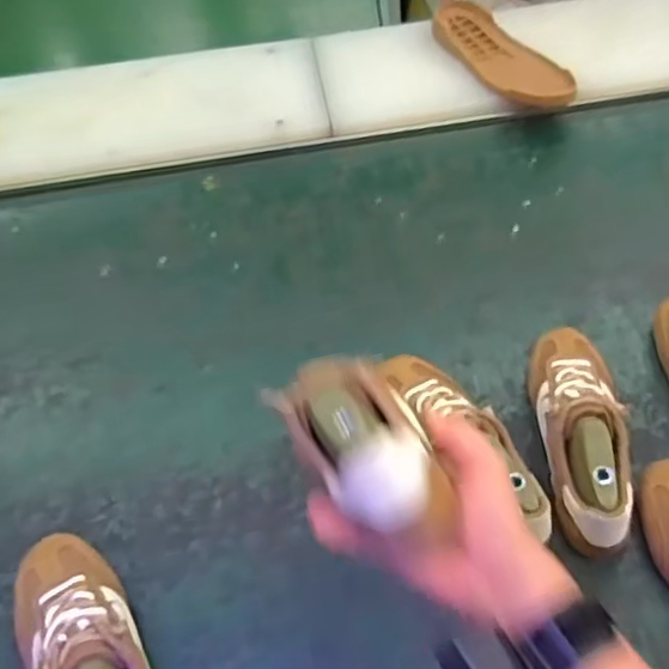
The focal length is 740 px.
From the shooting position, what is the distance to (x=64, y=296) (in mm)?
917

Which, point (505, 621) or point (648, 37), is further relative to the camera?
point (648, 37)

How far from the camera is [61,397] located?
0.82 meters

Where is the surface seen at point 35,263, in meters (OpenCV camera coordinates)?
(-0.368, -0.089, 0.952)

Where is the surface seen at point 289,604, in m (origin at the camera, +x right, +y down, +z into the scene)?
(-0.038, 0.237, 0.659)

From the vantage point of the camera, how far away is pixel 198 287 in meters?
0.91

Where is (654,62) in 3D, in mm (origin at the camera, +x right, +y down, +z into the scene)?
(460, -390, 1014)

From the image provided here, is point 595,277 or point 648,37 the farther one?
point 648,37

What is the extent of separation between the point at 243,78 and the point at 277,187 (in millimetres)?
216

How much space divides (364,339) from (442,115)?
38.9 centimetres

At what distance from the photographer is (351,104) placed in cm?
104.5

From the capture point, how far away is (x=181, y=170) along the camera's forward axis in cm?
104.1

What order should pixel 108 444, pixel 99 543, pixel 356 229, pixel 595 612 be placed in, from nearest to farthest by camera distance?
1. pixel 595 612
2. pixel 99 543
3. pixel 108 444
4. pixel 356 229

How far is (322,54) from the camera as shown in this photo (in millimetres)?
1120

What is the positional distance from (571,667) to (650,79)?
2.989ft

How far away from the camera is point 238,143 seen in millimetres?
1041

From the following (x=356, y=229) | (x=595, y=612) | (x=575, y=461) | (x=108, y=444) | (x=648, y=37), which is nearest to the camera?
(x=595, y=612)

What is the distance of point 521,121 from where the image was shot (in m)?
1.03

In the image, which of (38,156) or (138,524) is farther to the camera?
(38,156)

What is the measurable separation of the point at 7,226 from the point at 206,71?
14.26 inches

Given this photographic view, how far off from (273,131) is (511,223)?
0.37 m

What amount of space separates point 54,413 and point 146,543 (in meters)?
0.20

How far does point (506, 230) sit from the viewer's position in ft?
2.95
